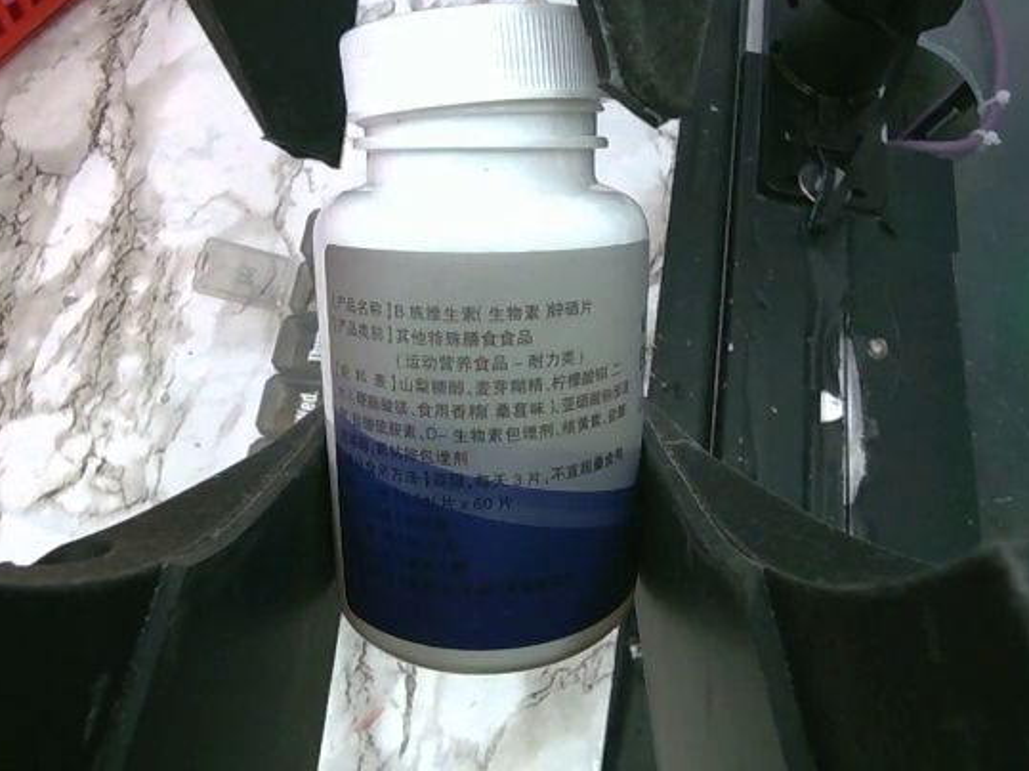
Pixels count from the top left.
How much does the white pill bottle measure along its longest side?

About 88 millimeters

